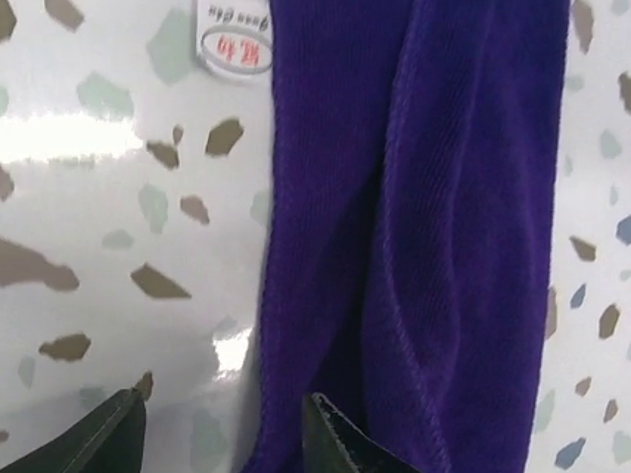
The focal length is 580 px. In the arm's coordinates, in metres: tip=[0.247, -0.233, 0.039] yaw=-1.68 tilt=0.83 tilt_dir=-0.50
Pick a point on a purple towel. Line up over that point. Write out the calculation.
Purple towel: at (417, 68)
Going straight down, the gripper lands at: (188, 382)
Error right in the picture ≈ 0.062 m
Error up in the picture ≈ 0.093 m
Picture right, in the arm's axes = (cos(yaw), sin(yaw)) = (cos(-1.68), sin(-1.68)) = (-0.109, -0.994)
Picture up, in the arm's axes = (-sin(yaw), cos(yaw)) = (0.994, -0.109)
Move = error right × picture right + error up × picture up = 0.062 × (-0.109, -0.994) + 0.093 × (0.994, -0.109) = (0.086, -0.072) m
Target = tip + move = (0.247, -0.233) + (0.086, -0.072) = (0.333, -0.305) m
Length of the move = √(0.086² + (-0.072)²) = 0.112 m
Lined up before the move (within 0.02 m)? 0.112 ≥ 0.02, so no
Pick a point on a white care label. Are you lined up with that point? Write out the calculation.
White care label: at (235, 25)
Going straight down, the gripper lands at: (188, 382)
Error right in the picture ≈ 0.014 m
Error up in the picture ≈ 0.105 m
Picture right, in the arm's axes = (cos(yaw), sin(yaw)) = (cos(-1.68), sin(-1.68)) = (-0.109, -0.994)
Picture up, in the arm's axes = (-sin(yaw), cos(yaw)) = (0.994, -0.109)
Move = error right × picture right + error up × picture up = 0.014 × (-0.109, -0.994) + 0.105 × (0.994, -0.109) = (0.103, -0.025) m
Target = tip + move = (0.247, -0.233) + (0.103, -0.025) = (0.350, -0.258) m
Length of the move = √(0.103² + (-0.025)²) = 0.106 m
Lined up (within 0.02 m)? 0.106 ≥ 0.02, so no
